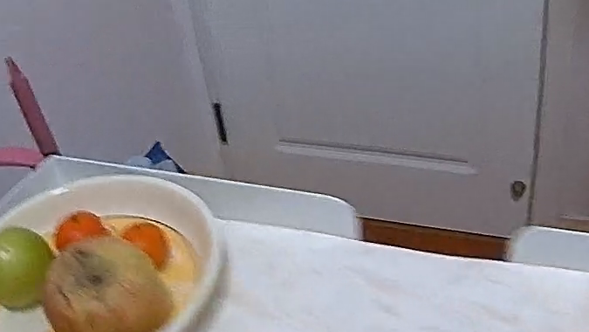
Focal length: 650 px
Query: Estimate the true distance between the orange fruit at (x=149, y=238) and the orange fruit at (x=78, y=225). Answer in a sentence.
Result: The estimated distance from the orange fruit at (x=78, y=225) to the orange fruit at (x=149, y=238) is 6.0 cm.
